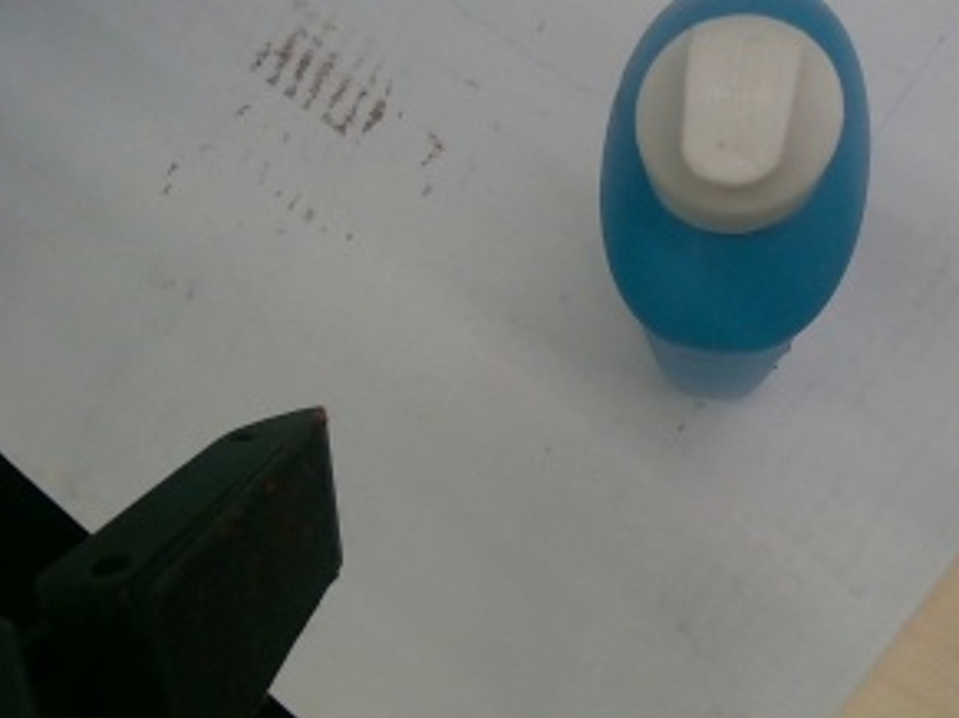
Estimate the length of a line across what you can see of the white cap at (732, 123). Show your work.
Physical span ≈ 3.2 cm
Edge pixels: (637, 123), (842, 123)
Apparent span = 842 − 637 = 205 px
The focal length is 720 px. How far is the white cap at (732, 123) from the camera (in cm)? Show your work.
Distance from the camera = focal length × physical span ÷ apparent span = 720 × 3.2 ÷ 205 = 11.2 cm
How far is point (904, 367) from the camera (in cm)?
28.8
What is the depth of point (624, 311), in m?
0.306
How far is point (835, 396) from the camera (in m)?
0.291
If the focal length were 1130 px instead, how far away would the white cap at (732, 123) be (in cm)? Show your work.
Distance from the camera = focal length × physical span ÷ apparent span = 1130 × 3.2 ÷ 205 = 17.6 cm
